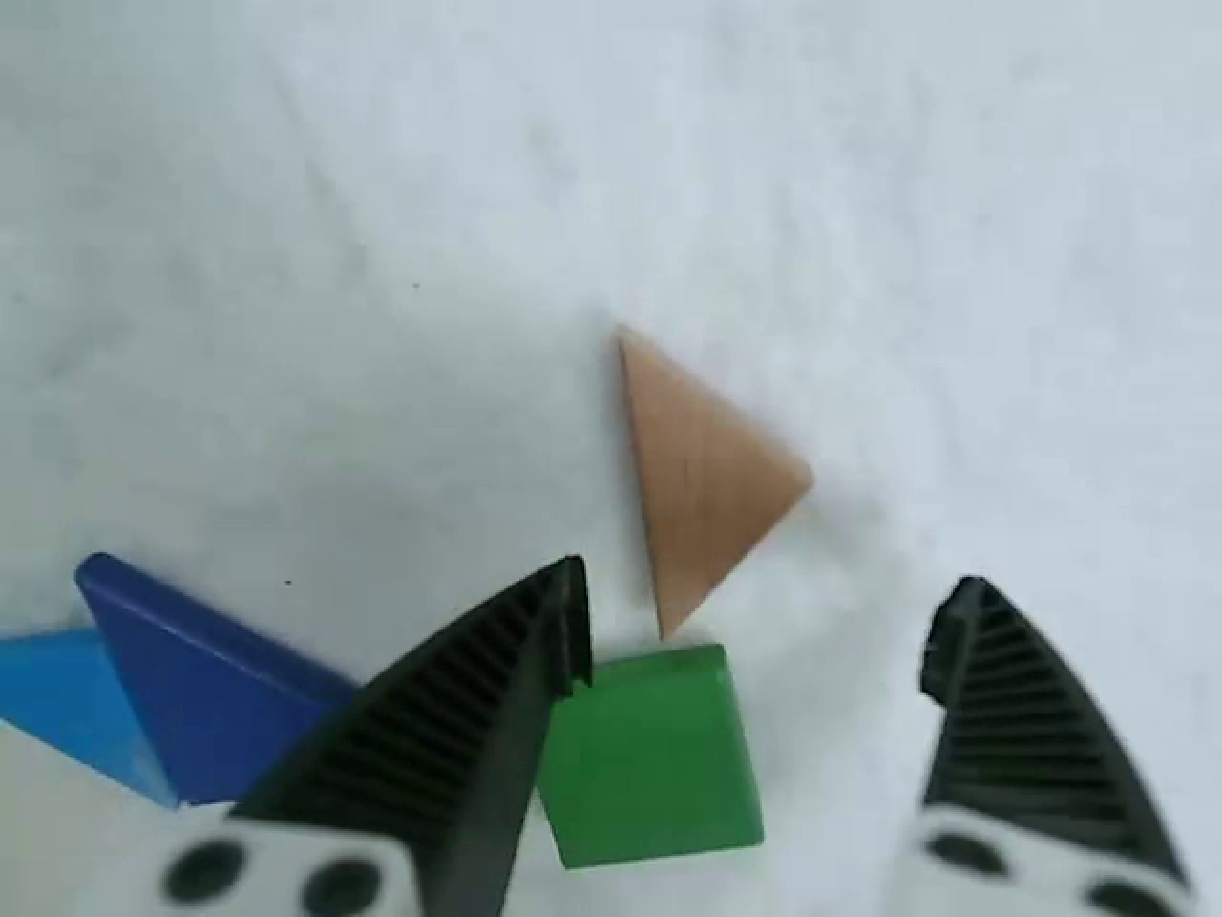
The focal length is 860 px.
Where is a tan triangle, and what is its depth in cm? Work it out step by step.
Position in the image: (705, 480)
Endpoints: (638, 484), (796, 459)
Apparent size = √((796 − 638)² + (484 − 459)²) = 160 px
True size ≈ 2.3 cm
Depth = focal length × true size / apparent size = 860 × 2.3 / 160 = 12.4 cm
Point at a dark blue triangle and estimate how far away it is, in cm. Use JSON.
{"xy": [201, 698], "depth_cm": 13.8}
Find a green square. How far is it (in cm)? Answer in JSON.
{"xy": [650, 755], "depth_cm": 13.9}
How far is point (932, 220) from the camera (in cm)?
11.2
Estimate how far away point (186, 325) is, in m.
0.124
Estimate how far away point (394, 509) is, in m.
0.133
